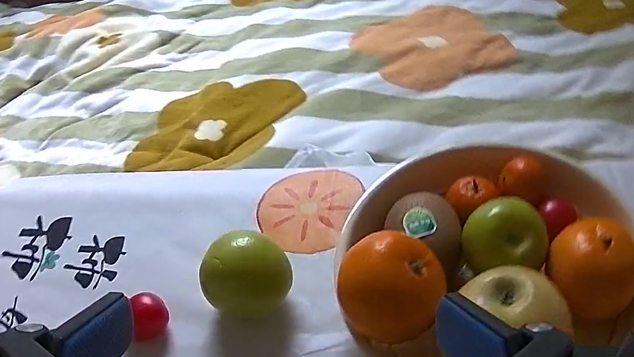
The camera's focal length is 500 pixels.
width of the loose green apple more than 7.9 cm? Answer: no
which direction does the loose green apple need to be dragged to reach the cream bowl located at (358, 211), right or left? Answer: right
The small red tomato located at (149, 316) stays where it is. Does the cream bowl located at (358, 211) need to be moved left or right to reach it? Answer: left
